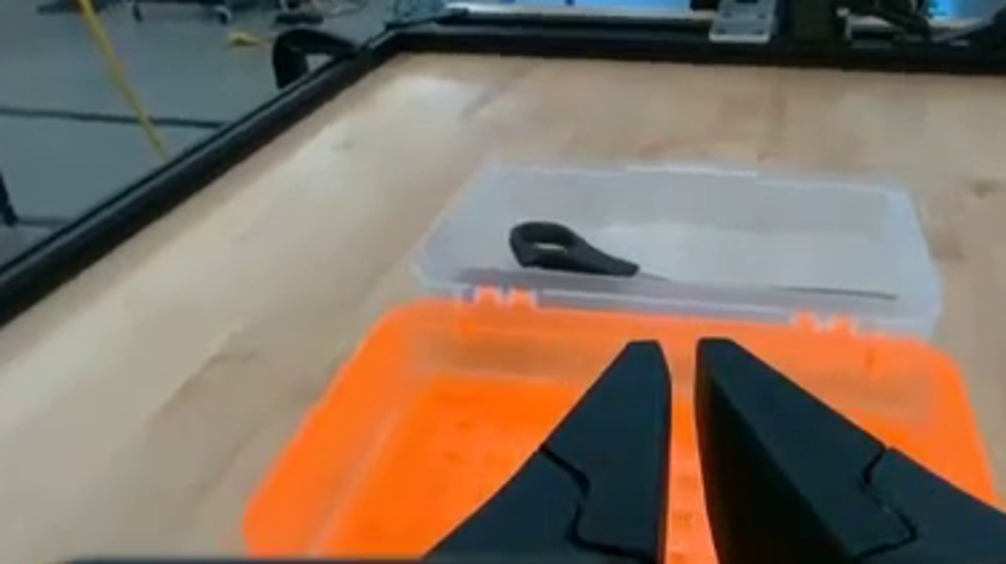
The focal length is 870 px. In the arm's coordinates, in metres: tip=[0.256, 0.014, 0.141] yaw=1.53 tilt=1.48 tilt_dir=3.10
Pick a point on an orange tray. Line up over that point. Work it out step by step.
Orange tray: pixel (464, 426)
Spot straight below the gripper: below the image
Offset right in the image ≈ -0.060 m
Offset up in the image ≈ 0.168 m
Image right, in the arm's axes = (cos(yaw), sin(yaw)) = (cos(1.53), sin(1.53)) = (0.041, 0.999)
Image up, in the arm's axes = (-sin(yaw), cos(yaw)) = (-0.999, 0.041)
Move = offset right × image right + offset up × image up = -0.060 × (0.041, 0.999) + 0.168 × (-0.999, 0.041) = (-0.170, -0.053) m
Goal = tip + move = (0.256, 0.014) + (-0.170, -0.053) = (0.086, -0.039) m
Distance to move = √((-0.170)² + (-0.053)²) = 0.178 m
Lined up before the move (within 0.02 m)? 0.178 ≥ 0.02, so no
